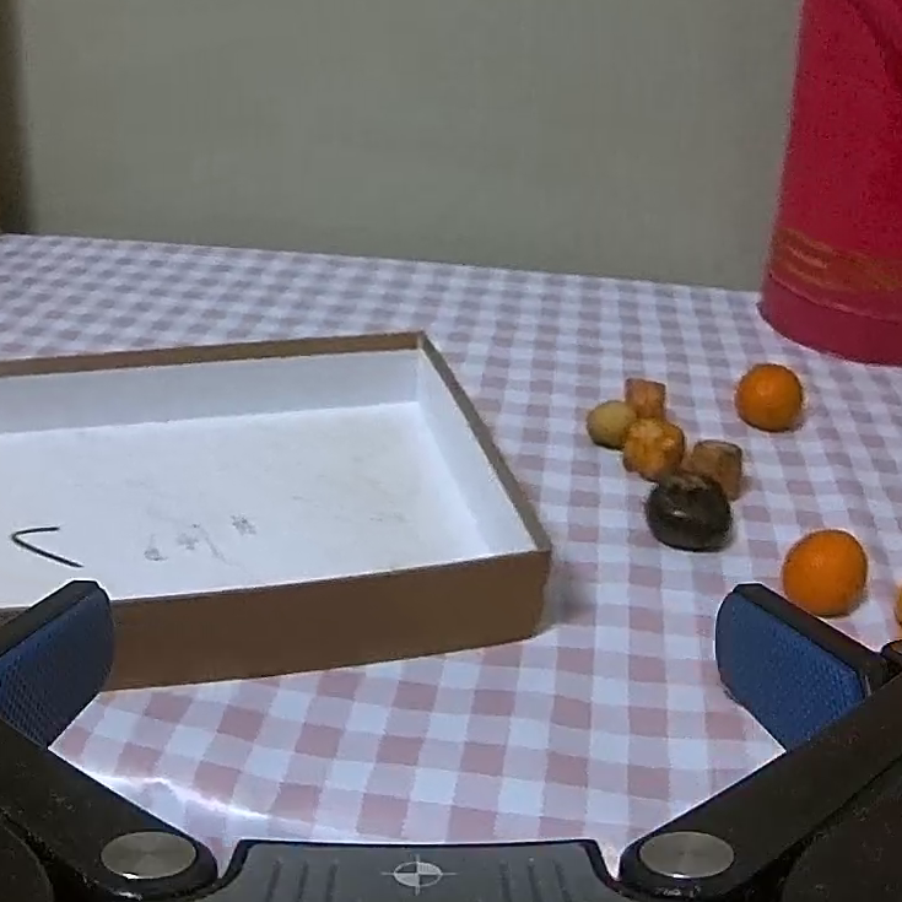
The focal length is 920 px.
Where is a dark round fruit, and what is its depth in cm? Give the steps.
Location: (687, 509)
Opposite edges: (644, 511), (732, 511)
Size in pixels = 732 − 644 = 88 px
Real size ≈ 4.2 cm
Depth = focal length × real size / size in pixels = 920 × 4.2 / 88 = 43.9 cm
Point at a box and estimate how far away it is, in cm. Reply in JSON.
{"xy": [279, 504], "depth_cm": 44.4}
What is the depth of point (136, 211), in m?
0.84
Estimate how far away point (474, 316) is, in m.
0.67
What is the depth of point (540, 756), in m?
0.31
